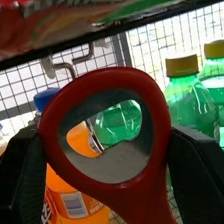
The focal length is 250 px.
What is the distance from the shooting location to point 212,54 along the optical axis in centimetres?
28.4

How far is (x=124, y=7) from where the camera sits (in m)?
0.082

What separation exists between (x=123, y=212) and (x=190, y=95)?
0.181 metres

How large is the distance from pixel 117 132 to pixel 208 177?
0.569ft

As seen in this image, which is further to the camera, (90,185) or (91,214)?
(91,214)

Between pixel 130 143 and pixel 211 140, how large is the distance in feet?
0.123

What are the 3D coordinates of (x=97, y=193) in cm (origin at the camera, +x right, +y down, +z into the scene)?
(-0.5, 3.0, 9.2)

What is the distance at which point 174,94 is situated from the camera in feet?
0.839

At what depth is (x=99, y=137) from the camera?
247mm

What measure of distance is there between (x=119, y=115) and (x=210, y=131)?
9.3 cm

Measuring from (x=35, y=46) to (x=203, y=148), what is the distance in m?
0.059

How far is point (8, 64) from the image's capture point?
3.06 inches

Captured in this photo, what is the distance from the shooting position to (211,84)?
0.290m

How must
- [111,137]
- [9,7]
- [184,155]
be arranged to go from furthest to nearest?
[111,137], [184,155], [9,7]

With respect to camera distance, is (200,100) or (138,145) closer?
(138,145)

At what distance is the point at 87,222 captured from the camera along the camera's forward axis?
0.838 feet

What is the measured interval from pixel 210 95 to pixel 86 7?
24.4cm

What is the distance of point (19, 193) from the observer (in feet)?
0.200

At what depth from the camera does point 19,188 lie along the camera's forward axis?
2.43 inches

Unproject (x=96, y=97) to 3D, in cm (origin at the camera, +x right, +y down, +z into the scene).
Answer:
(-0.5, -0.5, 8.5)

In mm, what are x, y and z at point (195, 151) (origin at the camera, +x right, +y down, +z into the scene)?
(24, 11, 75)

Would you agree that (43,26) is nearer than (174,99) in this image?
Yes

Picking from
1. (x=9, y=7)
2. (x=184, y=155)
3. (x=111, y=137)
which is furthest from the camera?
(x=111, y=137)
